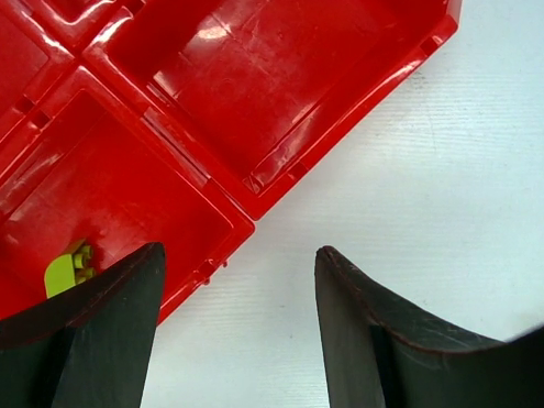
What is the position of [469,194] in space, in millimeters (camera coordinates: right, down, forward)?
(143, -7, 317)

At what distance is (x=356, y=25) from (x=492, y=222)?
6.86 inches

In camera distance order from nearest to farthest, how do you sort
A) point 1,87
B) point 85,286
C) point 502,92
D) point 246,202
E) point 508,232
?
point 85,286
point 246,202
point 1,87
point 502,92
point 508,232

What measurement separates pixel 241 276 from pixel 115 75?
0.168 m

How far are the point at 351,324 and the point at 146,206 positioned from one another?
0.224 meters

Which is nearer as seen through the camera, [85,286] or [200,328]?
[85,286]

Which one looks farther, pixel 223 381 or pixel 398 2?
pixel 223 381

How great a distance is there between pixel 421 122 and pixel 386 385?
0.856ft

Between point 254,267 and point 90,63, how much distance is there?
0.176m

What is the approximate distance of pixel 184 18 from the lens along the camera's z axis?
0.251m

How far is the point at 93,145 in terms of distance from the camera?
0.913ft

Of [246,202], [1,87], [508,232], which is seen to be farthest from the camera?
[508,232]

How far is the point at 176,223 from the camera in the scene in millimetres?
296

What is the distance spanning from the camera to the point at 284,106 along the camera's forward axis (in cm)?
28.6

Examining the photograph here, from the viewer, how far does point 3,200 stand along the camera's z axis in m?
0.239

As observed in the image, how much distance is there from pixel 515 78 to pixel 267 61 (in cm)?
17.3

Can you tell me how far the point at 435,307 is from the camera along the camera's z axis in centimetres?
33.4

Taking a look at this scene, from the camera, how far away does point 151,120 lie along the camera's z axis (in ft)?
0.673

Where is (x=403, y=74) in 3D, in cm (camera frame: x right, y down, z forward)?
(6.5, -6.4, 21.5)

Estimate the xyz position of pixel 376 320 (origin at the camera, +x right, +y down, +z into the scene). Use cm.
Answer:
(2.0, 2.2, 8.3)

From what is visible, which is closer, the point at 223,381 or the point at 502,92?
the point at 502,92

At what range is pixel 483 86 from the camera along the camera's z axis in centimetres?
30.1

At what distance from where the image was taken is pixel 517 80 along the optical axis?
0.302 meters
